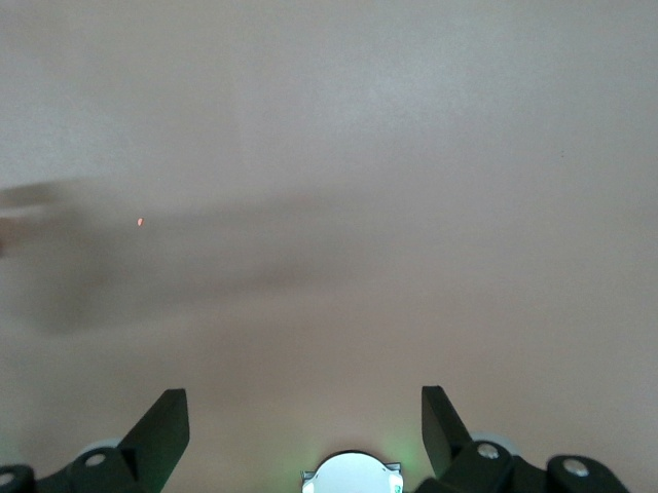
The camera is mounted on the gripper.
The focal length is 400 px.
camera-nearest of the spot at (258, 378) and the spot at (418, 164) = spot at (418, 164)
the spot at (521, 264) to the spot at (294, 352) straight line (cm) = 39.8
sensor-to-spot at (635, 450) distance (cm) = 71.6
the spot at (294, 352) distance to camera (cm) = 67.7
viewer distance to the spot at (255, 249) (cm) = 62.9
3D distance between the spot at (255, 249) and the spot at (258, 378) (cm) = 23.4
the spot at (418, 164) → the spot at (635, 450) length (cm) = 65.9
